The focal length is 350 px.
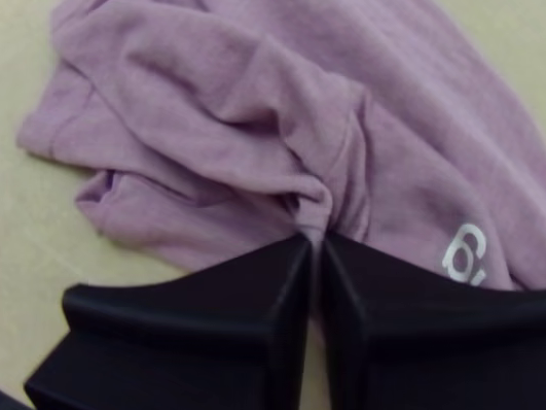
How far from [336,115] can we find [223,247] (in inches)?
2.34

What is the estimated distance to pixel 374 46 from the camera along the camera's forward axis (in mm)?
128

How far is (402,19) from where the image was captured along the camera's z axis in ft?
0.506

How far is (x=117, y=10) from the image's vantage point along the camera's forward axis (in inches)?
5.19

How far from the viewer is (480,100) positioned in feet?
0.457

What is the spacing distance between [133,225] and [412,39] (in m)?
0.149

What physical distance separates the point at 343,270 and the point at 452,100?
11.4 centimetres

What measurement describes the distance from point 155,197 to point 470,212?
11.1cm

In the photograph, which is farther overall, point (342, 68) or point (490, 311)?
point (342, 68)

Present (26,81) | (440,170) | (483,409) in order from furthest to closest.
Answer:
(26,81) → (440,170) → (483,409)

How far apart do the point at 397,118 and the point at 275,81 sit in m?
0.048

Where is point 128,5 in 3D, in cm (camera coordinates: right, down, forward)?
(-6.9, -8.5, 13.2)

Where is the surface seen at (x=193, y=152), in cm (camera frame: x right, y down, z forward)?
(-2.8, -1.7, 12.1)

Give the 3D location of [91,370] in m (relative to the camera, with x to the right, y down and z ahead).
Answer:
(-0.024, 0.022, 0.038)

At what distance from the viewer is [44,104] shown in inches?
5.21

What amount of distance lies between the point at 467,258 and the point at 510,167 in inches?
1.73

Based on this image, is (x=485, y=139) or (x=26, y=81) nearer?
(x=485, y=139)

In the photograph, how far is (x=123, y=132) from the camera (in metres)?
0.127

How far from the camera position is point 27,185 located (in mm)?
127

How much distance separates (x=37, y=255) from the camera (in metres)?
0.119

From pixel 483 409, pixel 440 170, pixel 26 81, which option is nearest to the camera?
pixel 483 409

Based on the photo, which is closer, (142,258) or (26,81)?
(142,258)

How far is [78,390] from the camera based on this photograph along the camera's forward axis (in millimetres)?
34
